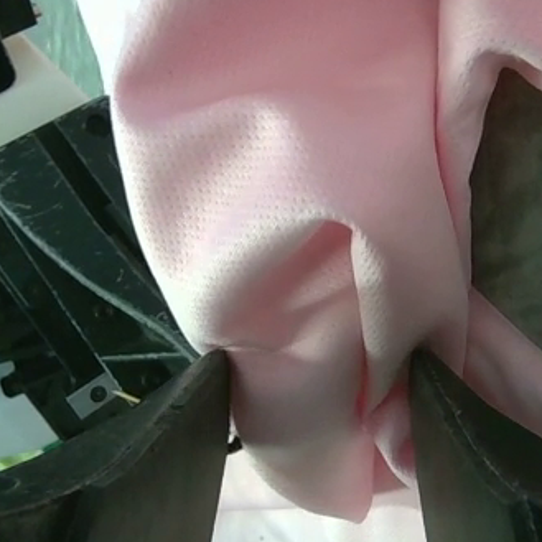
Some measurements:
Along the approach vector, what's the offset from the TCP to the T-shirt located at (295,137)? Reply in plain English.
I'd say 1.0 centimetres.
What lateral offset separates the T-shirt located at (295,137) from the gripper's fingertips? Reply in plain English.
It's 0.3 centimetres left.
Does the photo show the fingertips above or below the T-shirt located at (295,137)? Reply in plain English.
In the photo, the fingertips are below the T-shirt located at (295,137).
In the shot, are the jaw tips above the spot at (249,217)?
No.
